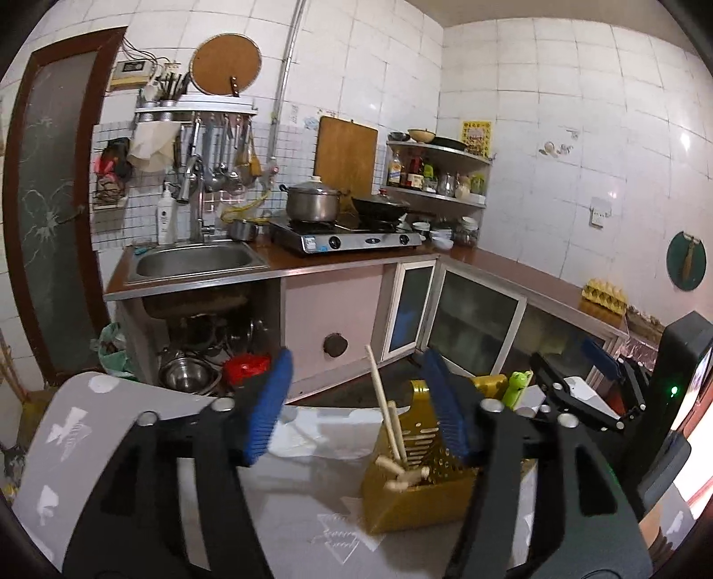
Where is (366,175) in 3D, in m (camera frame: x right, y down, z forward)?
(0.065, -0.698, 1.689)

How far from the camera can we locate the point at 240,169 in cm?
116.3

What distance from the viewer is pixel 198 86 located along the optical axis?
2.893 ft

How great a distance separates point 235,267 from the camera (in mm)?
907

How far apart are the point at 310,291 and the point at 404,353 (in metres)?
0.84

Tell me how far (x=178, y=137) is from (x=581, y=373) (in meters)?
2.15

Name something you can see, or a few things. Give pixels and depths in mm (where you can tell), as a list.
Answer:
- chopsticks (386, 420)
- bench (285, 511): 215 mm
- gold utensil caddy (415, 498): 165 mm

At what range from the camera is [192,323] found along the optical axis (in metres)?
1.17

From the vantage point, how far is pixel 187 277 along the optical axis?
2.447 ft

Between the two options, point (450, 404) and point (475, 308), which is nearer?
point (450, 404)

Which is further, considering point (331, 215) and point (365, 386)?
point (365, 386)

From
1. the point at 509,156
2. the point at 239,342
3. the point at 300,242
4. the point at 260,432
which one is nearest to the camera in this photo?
the point at 260,432

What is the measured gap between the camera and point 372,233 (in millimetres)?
1260

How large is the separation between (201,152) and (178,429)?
1.32 m

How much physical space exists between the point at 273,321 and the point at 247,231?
47.0 centimetres

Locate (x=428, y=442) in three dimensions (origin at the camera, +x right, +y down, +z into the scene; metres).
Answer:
(0.075, 0.166, 0.248)

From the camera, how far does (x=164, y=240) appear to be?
1033 mm

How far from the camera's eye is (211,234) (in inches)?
45.87
